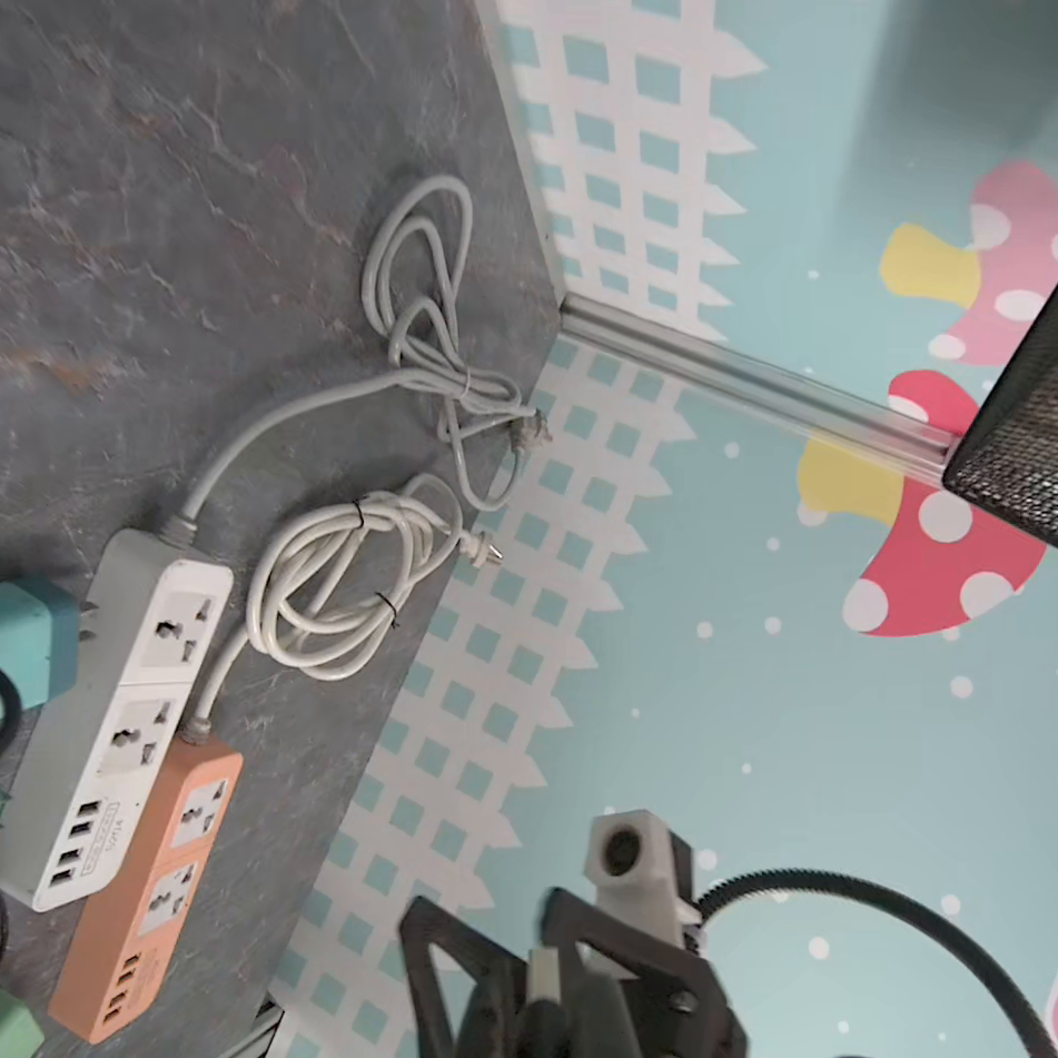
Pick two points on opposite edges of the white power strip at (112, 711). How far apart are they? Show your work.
Physical size ≈ 15.8 cm
Edges: (34, 910), (177, 548)
Size in the image = √((177 − 34)² + (910 − 548)²) = 389 px
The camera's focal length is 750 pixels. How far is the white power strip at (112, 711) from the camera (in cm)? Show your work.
Depth = focal length × physical size / size in the image = 750 × 15.8 / 389 = 30.5 cm
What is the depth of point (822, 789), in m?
0.690
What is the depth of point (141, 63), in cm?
25.4
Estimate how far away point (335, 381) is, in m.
0.425
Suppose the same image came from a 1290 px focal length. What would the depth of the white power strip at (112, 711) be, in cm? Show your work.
Depth = focal length × physical size / size in the image = 1290 × 15.8 / 389 = 52.4 cm
